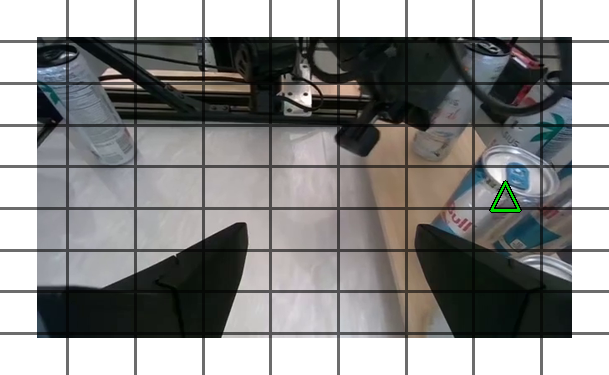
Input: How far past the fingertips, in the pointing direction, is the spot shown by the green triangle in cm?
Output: 8.6 centimetres
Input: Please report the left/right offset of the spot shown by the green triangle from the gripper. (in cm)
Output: right 13.5 centimetres
